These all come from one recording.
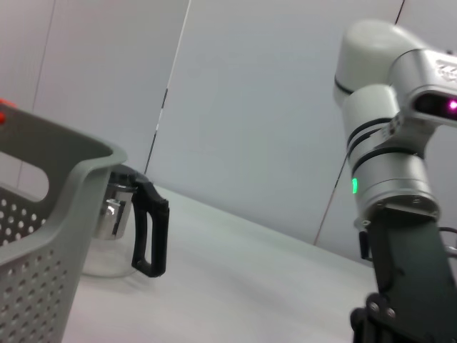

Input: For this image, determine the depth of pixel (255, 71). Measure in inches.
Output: 33.4 in
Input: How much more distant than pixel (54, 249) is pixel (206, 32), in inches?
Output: 23.8 in
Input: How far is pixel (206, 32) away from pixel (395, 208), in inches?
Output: 23.5 in
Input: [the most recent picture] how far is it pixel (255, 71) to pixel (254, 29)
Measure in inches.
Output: 3.1 in
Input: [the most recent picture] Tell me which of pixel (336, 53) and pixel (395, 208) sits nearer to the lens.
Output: pixel (395, 208)
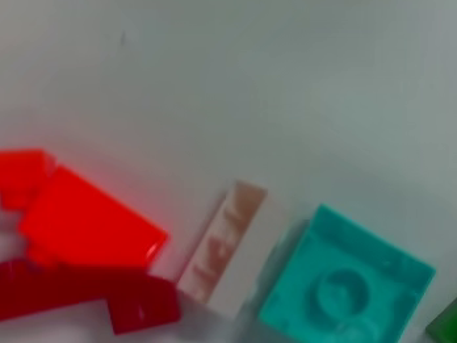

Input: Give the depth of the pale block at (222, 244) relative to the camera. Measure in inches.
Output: 7.7 in
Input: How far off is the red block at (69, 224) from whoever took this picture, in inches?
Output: 7.4 in
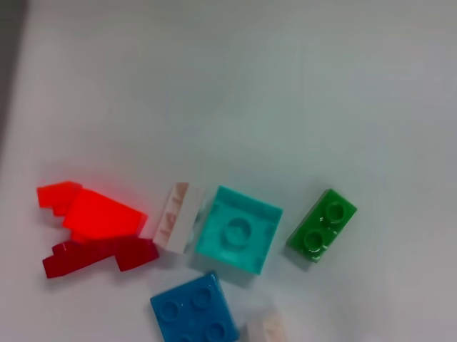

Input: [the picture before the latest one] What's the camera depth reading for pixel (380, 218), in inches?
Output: 8.1 in
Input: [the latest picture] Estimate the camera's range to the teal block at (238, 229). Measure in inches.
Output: 7.8 in
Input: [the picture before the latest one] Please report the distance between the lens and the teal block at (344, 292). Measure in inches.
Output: 7.6 in
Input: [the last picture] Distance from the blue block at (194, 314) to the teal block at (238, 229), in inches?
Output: 1.7 in
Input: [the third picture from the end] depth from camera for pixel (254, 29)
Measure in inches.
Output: 32.8 in
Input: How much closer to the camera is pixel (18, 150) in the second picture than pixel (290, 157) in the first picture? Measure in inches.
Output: 26.8 in
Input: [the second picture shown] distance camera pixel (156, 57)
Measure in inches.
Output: 8.2 in
